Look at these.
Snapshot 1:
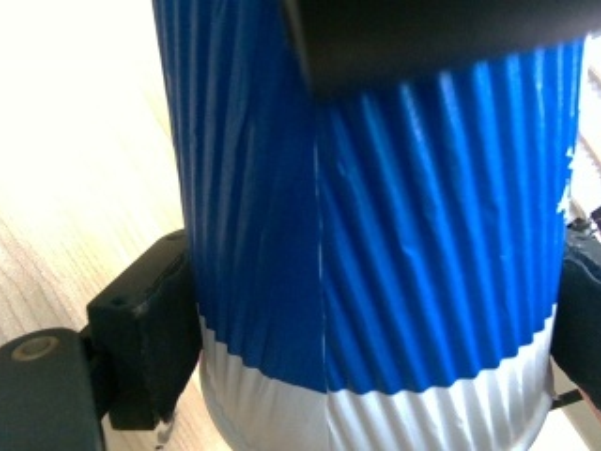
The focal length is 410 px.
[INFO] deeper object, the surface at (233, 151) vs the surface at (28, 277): The surface at (28, 277)
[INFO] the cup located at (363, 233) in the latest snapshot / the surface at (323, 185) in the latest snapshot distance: 0.8cm
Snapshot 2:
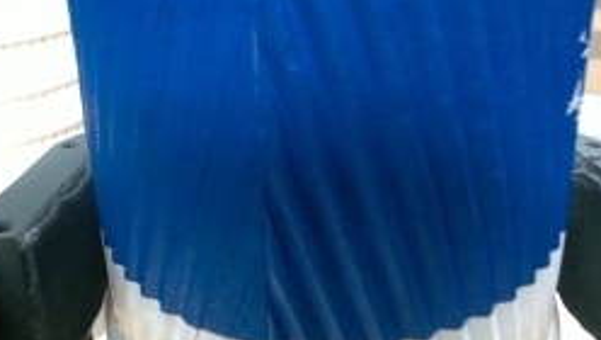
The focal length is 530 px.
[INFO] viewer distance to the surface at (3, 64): 14.3cm
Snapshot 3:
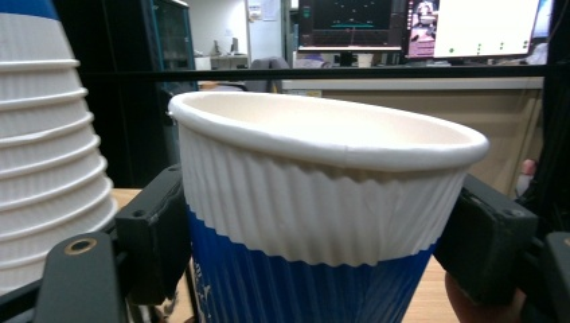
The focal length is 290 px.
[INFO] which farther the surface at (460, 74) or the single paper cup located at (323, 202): The surface at (460, 74)
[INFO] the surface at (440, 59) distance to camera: 166.2cm
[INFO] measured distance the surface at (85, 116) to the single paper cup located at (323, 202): 16.8cm
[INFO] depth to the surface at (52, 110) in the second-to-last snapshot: 15.7cm
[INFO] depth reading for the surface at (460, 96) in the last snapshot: 139.8cm
